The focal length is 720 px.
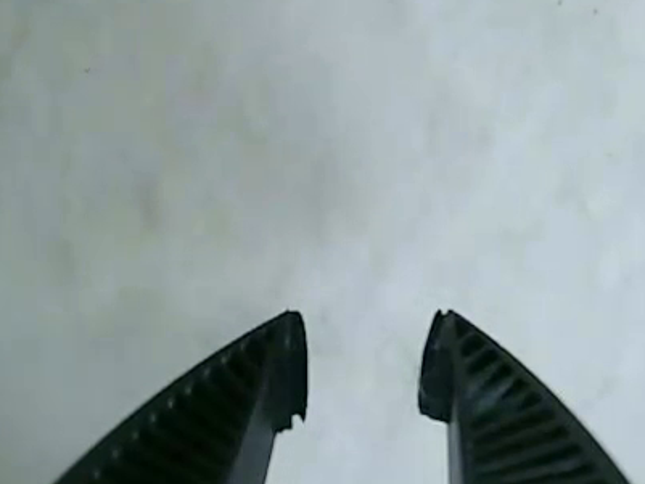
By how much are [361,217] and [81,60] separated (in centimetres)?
6.3

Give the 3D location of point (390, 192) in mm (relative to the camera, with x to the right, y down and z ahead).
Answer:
(15, -11, 156)

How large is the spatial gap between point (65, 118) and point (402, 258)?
0.241 feet

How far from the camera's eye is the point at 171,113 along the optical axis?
0.480 ft

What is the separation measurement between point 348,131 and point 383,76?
0.014 metres

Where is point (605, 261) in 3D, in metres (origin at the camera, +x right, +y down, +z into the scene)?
(0.066, 0.004, 0.166)

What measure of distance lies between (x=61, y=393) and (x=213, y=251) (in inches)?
1.59

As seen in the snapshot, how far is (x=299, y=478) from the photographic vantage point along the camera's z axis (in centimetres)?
15.6

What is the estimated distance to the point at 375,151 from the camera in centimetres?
15.4

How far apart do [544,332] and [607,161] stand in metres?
0.042

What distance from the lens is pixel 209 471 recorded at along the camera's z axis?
0.096 meters

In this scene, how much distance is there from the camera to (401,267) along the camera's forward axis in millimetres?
157

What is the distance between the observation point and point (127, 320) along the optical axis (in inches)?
5.81

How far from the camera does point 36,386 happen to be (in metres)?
0.145

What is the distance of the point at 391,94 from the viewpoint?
0.154 m

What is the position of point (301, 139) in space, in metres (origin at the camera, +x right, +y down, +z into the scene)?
(-0.004, -0.021, 0.151)

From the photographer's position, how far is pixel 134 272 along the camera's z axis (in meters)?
0.147

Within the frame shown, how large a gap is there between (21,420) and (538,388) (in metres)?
0.100
